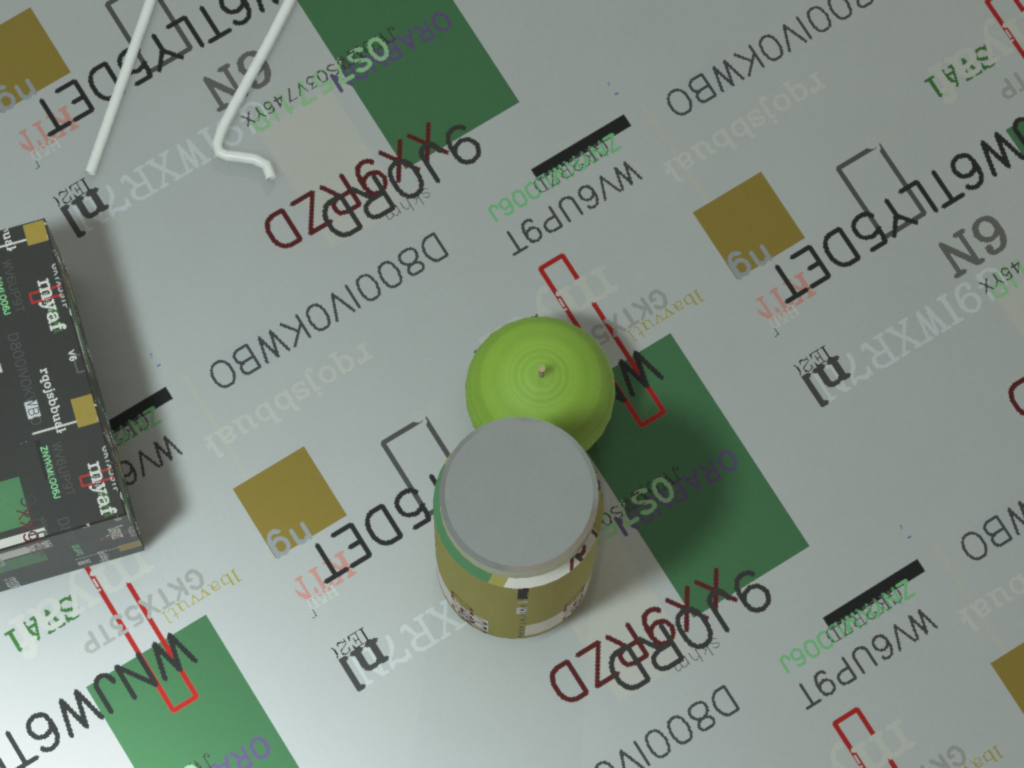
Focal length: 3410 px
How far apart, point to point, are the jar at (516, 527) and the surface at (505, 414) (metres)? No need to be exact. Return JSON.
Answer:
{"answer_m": 0.1}
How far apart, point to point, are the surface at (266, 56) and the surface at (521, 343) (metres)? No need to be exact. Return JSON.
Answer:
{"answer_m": 0.2}
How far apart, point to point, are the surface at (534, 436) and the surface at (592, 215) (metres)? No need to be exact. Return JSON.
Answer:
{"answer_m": 0.2}
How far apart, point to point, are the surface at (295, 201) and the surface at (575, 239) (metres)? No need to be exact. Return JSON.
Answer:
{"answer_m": 0.1}
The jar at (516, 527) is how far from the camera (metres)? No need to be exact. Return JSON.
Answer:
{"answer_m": 1.2}
